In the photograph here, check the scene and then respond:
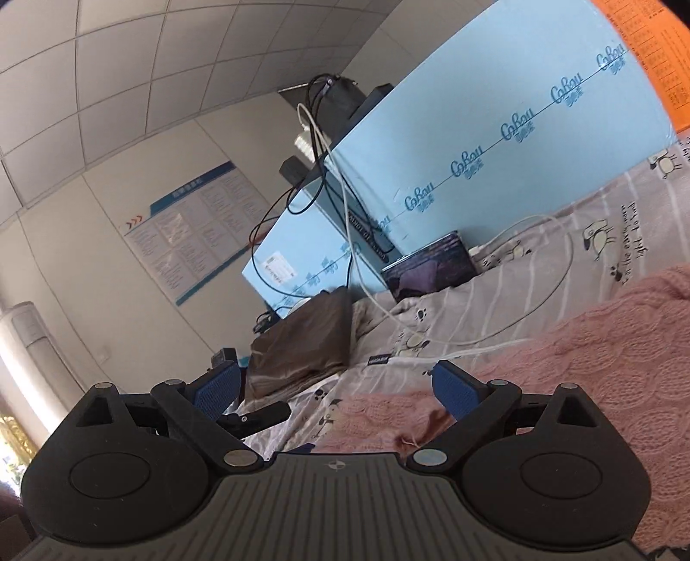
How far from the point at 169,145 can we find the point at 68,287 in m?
1.476

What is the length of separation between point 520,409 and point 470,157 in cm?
37.0

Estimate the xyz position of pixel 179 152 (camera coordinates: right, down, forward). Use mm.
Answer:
(-1345, -1176, 2402)

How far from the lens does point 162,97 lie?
1.986m

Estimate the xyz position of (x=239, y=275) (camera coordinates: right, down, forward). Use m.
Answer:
(-0.724, -0.094, 2.401)

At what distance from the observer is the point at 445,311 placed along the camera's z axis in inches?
15.58

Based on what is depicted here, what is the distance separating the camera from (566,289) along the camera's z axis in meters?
0.238

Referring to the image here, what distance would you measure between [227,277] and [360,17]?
10.550ft

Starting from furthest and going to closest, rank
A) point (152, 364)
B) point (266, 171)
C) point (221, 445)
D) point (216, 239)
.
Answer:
1. point (266, 171)
2. point (216, 239)
3. point (152, 364)
4. point (221, 445)

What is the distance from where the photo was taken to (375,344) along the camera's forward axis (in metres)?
0.474

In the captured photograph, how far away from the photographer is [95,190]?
6.281 feet

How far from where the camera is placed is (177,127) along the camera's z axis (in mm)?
2453

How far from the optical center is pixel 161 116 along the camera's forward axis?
85.98 inches

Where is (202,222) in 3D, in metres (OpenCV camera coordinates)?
(-1.028, -0.513, 2.357)

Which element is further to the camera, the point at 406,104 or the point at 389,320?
the point at 389,320

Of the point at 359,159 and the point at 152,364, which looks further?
the point at 152,364

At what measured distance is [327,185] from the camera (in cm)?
49.5

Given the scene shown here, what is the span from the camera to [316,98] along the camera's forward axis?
19.37 inches

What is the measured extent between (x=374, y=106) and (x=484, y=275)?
0.938ft

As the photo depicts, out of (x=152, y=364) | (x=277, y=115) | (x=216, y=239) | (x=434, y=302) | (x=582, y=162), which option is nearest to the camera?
(x=582, y=162)

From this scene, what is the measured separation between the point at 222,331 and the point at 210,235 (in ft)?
2.467

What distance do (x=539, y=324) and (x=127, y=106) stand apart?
265.1 centimetres

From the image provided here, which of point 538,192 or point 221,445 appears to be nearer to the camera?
point 221,445
